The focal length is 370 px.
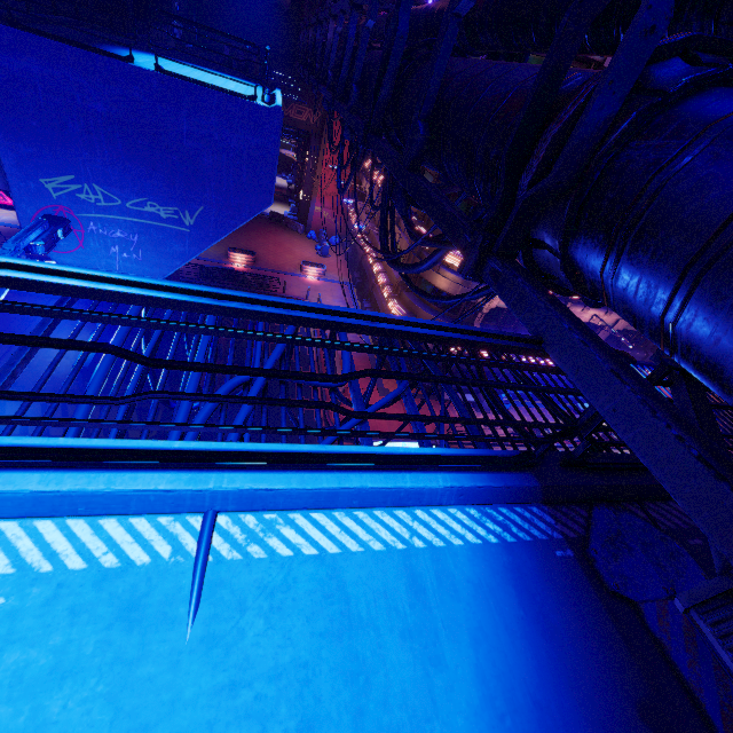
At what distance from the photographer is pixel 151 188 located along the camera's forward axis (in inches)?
444

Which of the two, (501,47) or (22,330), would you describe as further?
(22,330)

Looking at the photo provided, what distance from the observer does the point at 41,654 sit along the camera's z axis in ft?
5.32

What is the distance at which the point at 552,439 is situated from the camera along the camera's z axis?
2.95m

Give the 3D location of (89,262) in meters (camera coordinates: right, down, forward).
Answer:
(-9.35, -3.50, 12.38)

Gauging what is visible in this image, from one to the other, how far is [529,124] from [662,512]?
3594 millimetres

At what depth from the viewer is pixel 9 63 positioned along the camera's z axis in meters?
9.02

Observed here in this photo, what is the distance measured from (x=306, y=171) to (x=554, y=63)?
40.5 metres

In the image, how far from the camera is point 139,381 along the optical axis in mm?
3117

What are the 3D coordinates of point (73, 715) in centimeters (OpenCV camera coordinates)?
(-121, 144, 152)

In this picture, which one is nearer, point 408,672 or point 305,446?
point 408,672

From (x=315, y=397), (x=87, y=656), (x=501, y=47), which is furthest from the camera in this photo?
(x=501, y=47)

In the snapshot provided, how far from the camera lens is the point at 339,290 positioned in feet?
106

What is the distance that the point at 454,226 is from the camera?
10.9 ft

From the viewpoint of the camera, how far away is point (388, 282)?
81.1ft

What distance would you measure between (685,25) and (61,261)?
1573cm

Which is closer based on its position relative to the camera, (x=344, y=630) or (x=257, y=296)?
(x=257, y=296)

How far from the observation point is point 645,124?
6.91 ft

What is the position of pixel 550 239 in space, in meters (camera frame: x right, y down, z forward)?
(1.32, -0.91, 2.64)

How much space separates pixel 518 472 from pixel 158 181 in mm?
12918

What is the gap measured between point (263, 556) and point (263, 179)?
1216 centimetres

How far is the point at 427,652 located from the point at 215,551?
1.33m

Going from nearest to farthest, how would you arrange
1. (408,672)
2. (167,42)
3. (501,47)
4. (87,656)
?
(87,656)
(408,672)
(501,47)
(167,42)
